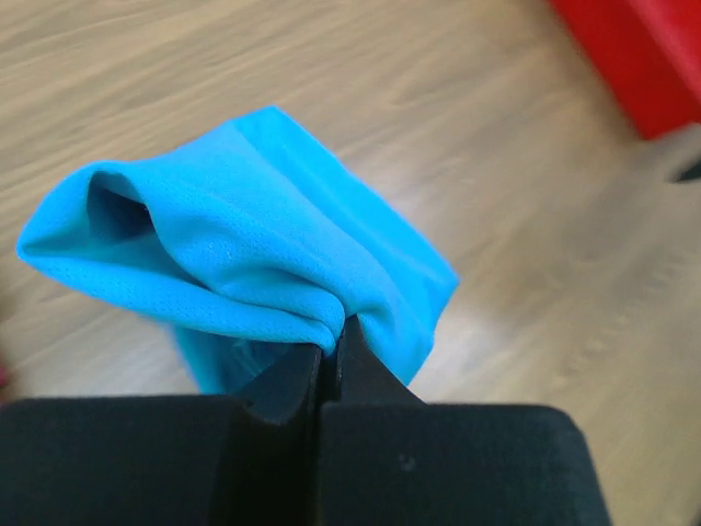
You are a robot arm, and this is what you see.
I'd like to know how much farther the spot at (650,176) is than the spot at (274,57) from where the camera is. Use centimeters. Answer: Roughly 9.1cm.
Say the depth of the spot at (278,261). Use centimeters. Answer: About 12.4cm.
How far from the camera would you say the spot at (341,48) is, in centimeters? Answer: Estimated at 35.9cm.
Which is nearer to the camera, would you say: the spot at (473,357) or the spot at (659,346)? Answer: The spot at (473,357) is closer.
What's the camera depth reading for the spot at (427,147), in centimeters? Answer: It's about 36.7cm away.
